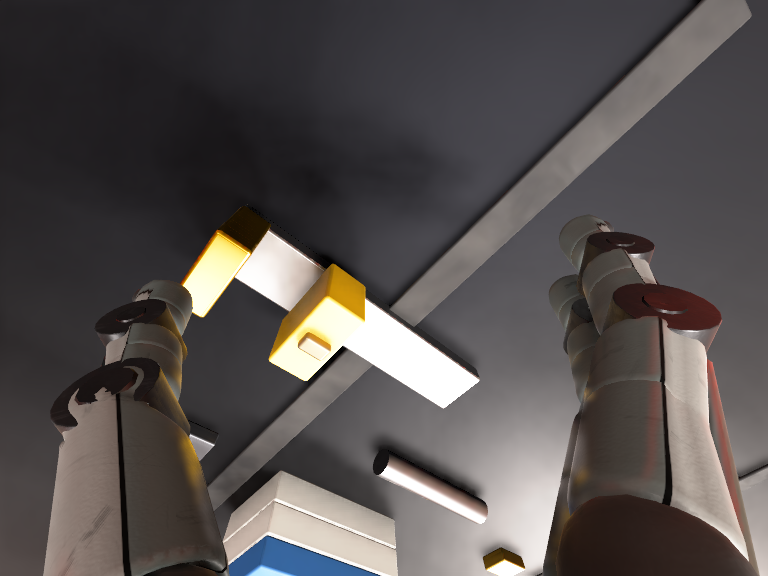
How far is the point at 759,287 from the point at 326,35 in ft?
1.063

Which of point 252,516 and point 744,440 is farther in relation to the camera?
point 744,440

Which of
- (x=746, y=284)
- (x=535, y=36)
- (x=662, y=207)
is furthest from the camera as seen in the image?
(x=746, y=284)

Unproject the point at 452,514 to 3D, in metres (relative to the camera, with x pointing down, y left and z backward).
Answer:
(0.240, -0.072, -0.372)

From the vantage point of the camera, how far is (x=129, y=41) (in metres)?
0.163

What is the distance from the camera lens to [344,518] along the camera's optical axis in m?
0.330

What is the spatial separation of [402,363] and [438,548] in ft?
0.975

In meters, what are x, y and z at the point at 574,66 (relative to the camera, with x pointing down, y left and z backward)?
(-0.111, -0.095, -0.176)

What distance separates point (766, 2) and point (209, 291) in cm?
29.8

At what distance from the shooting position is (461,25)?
0.165m

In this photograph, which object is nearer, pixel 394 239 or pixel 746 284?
pixel 394 239

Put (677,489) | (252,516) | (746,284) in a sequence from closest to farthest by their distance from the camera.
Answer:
1. (677,489)
2. (746,284)
3. (252,516)

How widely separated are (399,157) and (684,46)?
0.145m

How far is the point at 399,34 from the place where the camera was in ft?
0.544

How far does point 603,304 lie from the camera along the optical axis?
0.264ft

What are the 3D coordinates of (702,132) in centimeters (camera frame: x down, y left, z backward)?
(-8.6, -17.6, -19.4)

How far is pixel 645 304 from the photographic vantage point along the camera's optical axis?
7.0 centimetres

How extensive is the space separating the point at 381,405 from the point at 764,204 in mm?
287

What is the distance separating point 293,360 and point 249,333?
0.232 feet

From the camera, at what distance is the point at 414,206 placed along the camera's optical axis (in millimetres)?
207

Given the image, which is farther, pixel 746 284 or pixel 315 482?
pixel 315 482

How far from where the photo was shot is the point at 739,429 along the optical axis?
0.323 metres

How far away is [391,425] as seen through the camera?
0.982 ft
